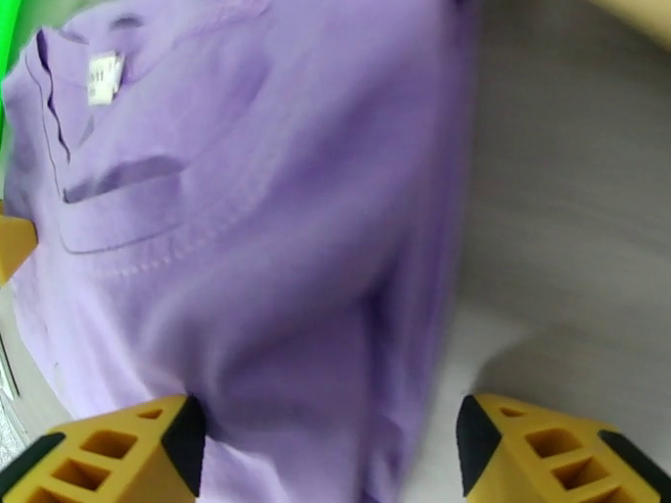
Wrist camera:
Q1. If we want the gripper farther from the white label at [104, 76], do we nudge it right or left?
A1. right

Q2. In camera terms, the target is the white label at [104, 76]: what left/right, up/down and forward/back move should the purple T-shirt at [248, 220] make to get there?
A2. left 0.066 meters, up 0.051 meters, forward 0.038 meters

